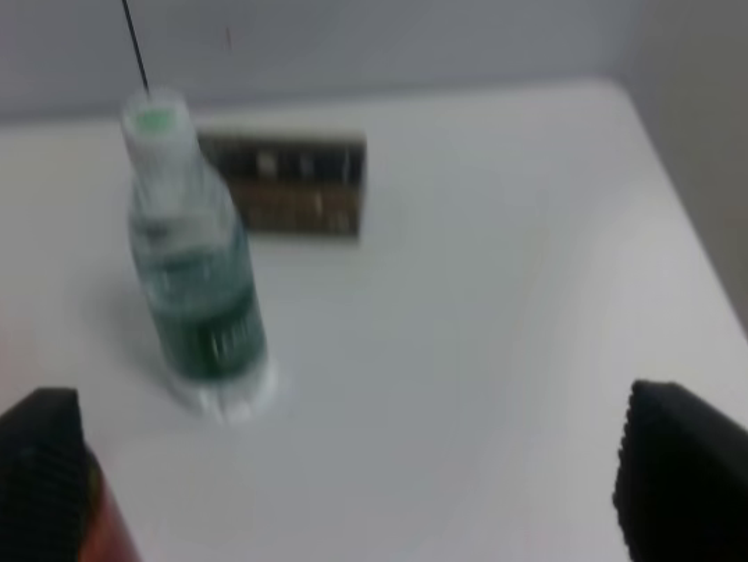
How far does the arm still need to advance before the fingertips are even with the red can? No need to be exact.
20 centimeters.

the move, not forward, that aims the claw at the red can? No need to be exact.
Left by 11 centimeters and down by 19 centimeters.

